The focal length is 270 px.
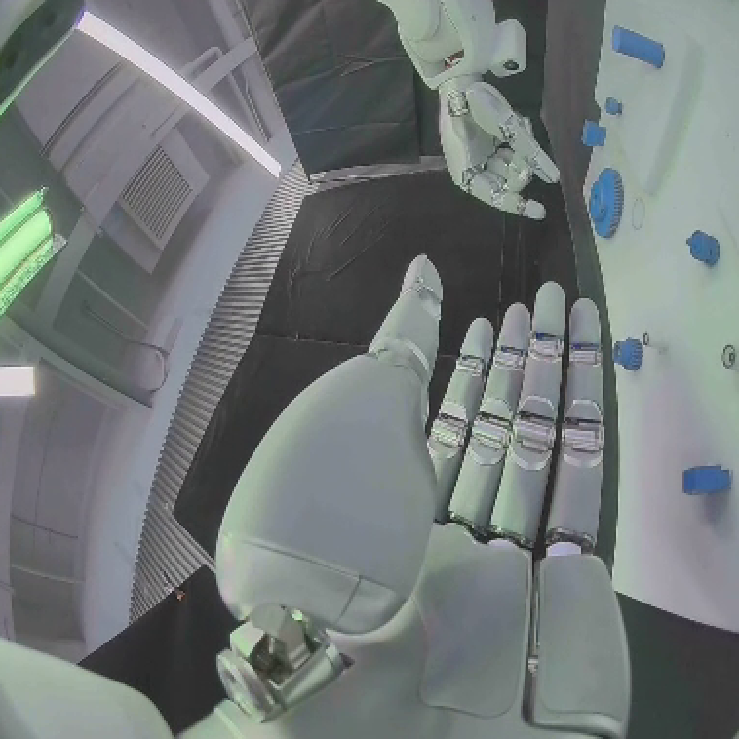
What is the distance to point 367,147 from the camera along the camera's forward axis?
1137 millimetres

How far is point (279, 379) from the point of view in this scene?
1028mm

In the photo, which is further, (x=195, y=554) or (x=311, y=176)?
(x=311, y=176)

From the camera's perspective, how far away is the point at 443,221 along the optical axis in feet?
3.118

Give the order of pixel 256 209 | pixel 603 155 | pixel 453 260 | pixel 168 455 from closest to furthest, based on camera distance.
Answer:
pixel 603 155, pixel 453 260, pixel 168 455, pixel 256 209

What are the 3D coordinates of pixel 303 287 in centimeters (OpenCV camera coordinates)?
(-30.9, -30.2, 117.9)

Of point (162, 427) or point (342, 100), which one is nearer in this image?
point (342, 100)

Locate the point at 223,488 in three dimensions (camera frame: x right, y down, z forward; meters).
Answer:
(-0.575, 0.367, 0.907)

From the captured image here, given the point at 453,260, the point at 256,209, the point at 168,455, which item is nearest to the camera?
the point at 453,260

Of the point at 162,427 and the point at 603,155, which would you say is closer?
the point at 603,155

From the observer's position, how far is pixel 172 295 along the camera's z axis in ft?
5.346

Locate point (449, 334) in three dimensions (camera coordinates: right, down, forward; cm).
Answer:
(24.4, -8.7, 77.6)

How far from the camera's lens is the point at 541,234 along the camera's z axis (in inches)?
29.51

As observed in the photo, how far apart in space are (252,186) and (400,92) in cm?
161.7

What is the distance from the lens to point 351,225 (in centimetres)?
118.1

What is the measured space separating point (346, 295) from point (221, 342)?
83.7 centimetres

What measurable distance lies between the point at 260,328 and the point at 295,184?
40.73 inches

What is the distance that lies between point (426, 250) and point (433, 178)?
38.9 centimetres

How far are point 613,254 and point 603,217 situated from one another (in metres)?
0.036

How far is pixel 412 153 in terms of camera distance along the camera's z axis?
1095 mm

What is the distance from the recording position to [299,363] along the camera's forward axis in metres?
1.016

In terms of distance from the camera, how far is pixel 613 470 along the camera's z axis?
15.6 cm

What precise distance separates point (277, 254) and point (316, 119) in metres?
0.630
